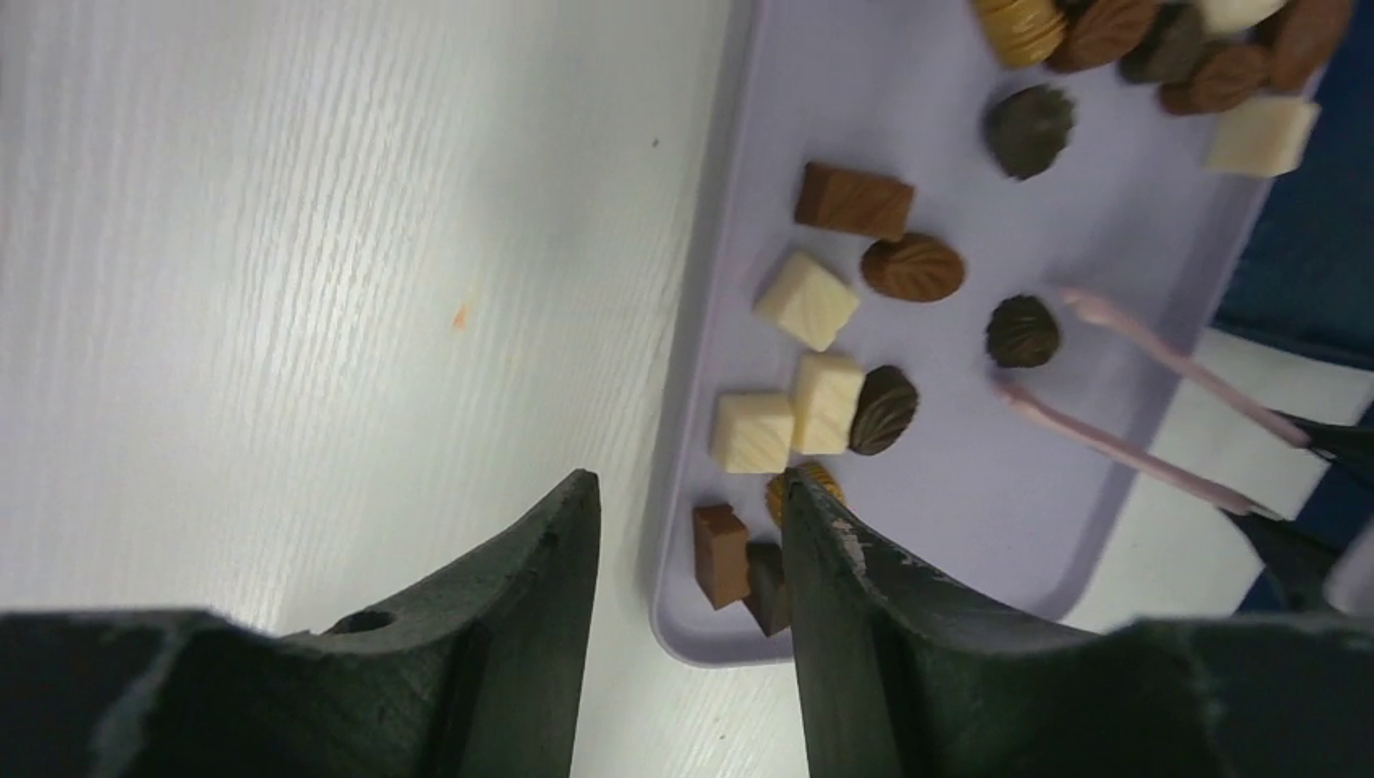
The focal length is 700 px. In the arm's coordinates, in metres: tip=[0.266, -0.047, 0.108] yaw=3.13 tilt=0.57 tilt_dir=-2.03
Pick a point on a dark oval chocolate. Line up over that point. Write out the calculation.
Dark oval chocolate: pixel (890, 397)
Going straight down, the gripper lands at: (614, 346)
Gap right in the picture ≈ 0.099 m
Gap up in the picture ≈ -0.026 m
Picture right, in the arm's axes = (cos(yaw), sin(yaw)) = (cos(3.13), sin(3.13)) = (-1.000, 0.012)
Picture up, in the arm's axes = (-sin(yaw), cos(yaw)) = (-0.012, -1.000)
Move = gap right × picture right + gap up × picture up = 0.099 × (-1.000, 0.012) + (-0.026) × (-0.012, -1.000) = (-0.099, 0.027) m
Target = tip + move = (0.266, -0.047) + (-0.099, 0.027) = (0.167, -0.020) m
Length of the move = √((-0.099)² + 0.027²) = 0.103 m
Lined up before moving (within 0.02 m)? 0.103 ≥ 0.02, so no
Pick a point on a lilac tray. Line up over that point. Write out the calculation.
Lilac tray: pixel (875, 80)
Going straight down, the gripper lands at: (614, 346)
Gap right in the picture ≈ 0.086 m
Gap up in the picture ≈ 0.083 m
Picture right, in the arm's axes = (cos(yaw), sin(yaw)) = (cos(3.13), sin(3.13)) = (-1.000, 0.012)
Picture up, in the arm's axes = (-sin(yaw), cos(yaw)) = (-0.012, -1.000)
Move = gap right × picture right + gap up × picture up = 0.086 × (-1.000, 0.012) + 0.083 × (-0.012, -1.000) = (-0.087, -0.082) m
Target = tip + move = (0.266, -0.047) + (-0.087, -0.082) = (0.179, -0.129) m
Length of the move = √((-0.087)² + (-0.082)²) = 0.120 m
Lined up before moving (within 0.02 m)? 0.120 ≥ 0.02, so no
